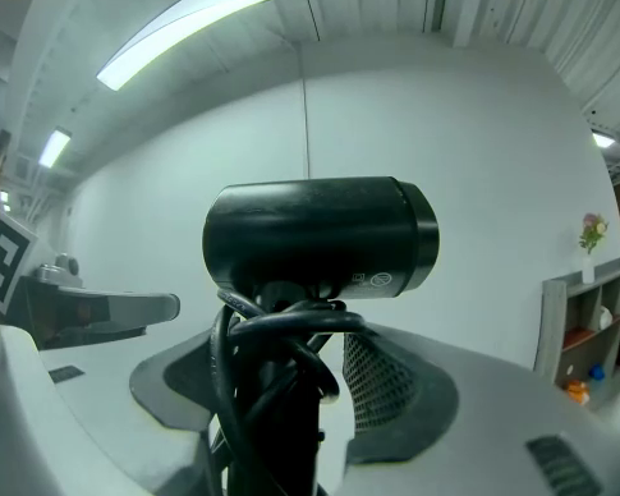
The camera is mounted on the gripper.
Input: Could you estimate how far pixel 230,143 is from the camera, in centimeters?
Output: 92.9 cm, roughly.
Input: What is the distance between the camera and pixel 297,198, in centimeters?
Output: 10.0 cm, roughly.
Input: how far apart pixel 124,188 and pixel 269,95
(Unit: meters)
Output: approx 1.473 m
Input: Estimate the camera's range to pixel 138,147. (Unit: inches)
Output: Estimated at 47.2 in.
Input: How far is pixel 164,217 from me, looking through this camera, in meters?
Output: It's roughly 1.023 m from the lens.
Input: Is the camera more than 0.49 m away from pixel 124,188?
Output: Yes
